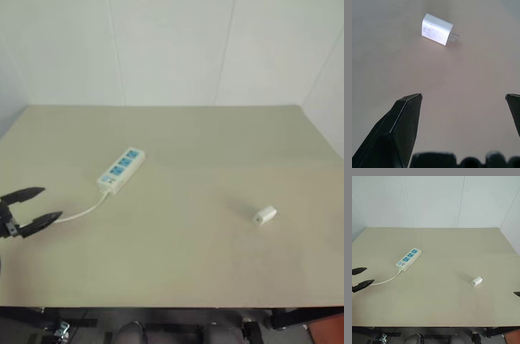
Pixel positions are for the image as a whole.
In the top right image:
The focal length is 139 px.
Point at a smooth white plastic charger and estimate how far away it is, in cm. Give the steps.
Position in the image: (436, 29)
Edge pixels: (435, 41), (444, 20)
Span in the image = √((444 - 435)² + (41 - 20)²) = 23 px
Real span ≈ 3.8 cm
Distance = focal length · real span / span in the image = 139 · 3.8 / 23 = 23.0 cm
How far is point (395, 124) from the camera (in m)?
0.062
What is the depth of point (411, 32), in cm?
23.8
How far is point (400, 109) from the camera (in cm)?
7.0
